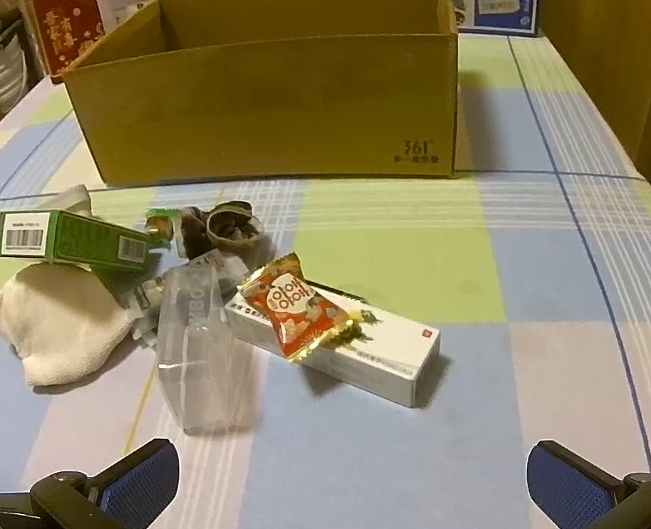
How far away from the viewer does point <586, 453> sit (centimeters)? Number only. 25.3
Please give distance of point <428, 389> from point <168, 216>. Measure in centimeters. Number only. 26.3
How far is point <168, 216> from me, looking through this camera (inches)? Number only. 17.2
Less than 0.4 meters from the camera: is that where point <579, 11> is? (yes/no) No.
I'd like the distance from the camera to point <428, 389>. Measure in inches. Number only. 11.8
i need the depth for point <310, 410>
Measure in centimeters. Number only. 29.7
